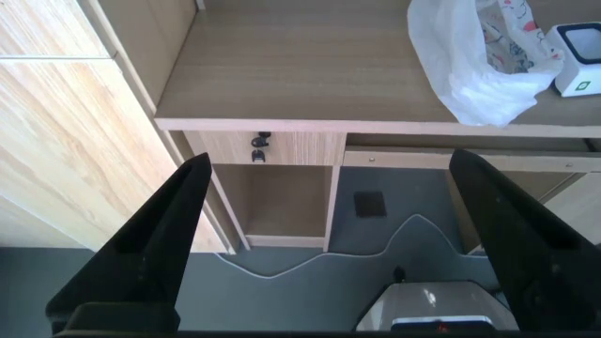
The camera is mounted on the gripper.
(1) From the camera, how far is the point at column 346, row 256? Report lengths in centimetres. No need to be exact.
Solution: Looks like 111cm.
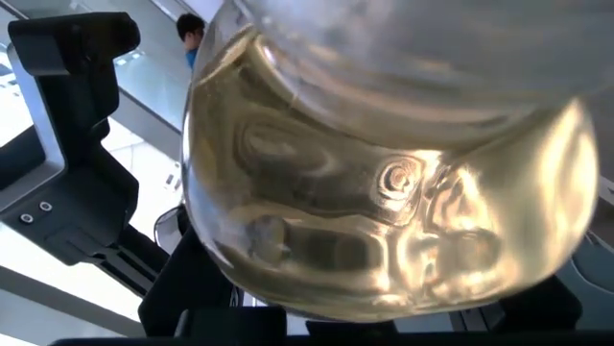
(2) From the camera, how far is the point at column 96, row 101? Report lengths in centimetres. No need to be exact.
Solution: Looks like 22cm.
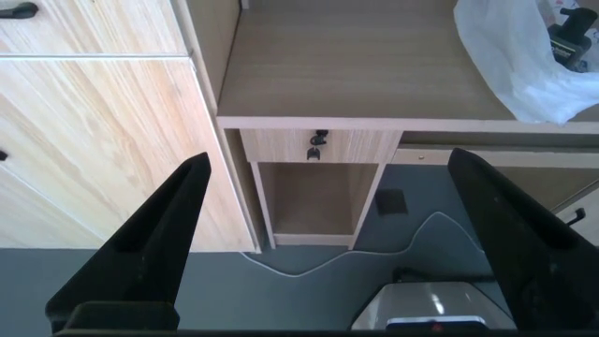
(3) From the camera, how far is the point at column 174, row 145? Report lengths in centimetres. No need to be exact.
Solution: Looks like 57cm.
